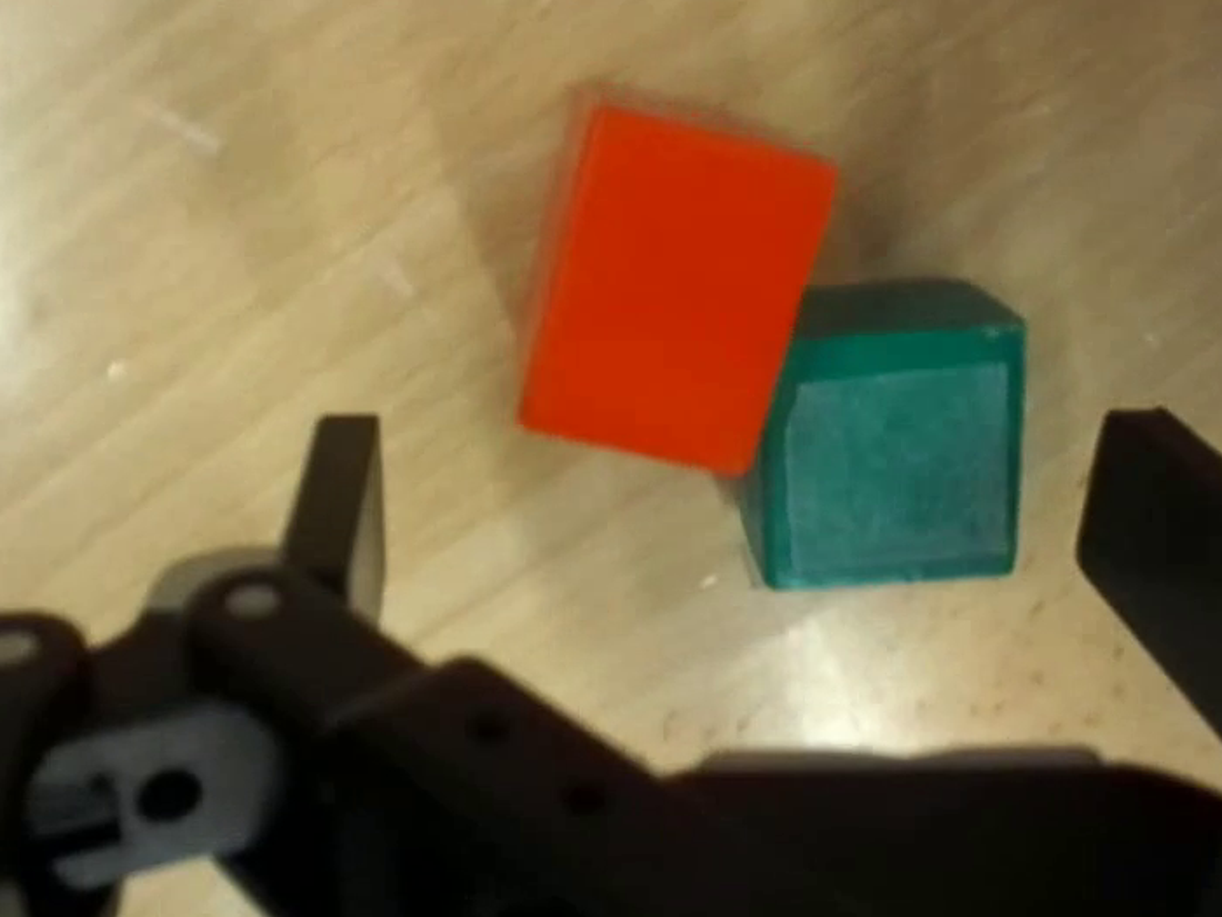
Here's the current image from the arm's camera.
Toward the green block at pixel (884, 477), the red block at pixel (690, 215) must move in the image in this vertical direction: down.
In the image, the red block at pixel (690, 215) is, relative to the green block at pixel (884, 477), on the left.
